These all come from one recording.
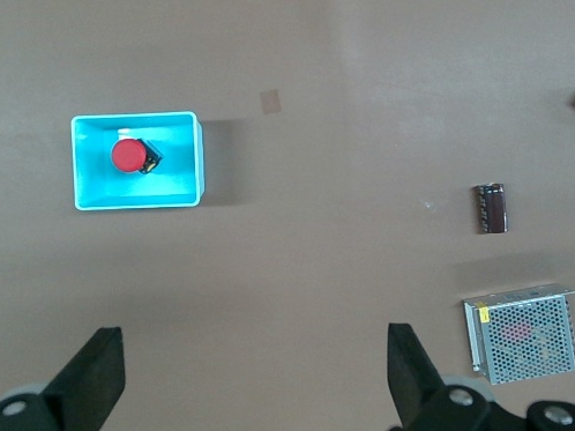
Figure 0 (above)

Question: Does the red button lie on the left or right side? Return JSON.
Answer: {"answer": "left"}

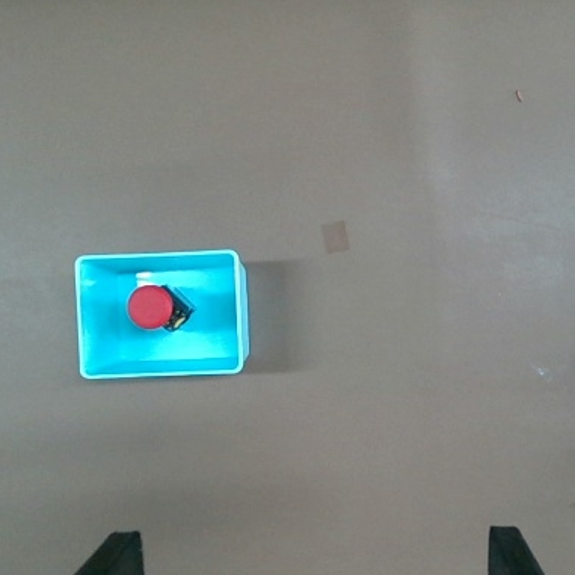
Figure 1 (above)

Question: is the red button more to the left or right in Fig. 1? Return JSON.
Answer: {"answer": "left"}

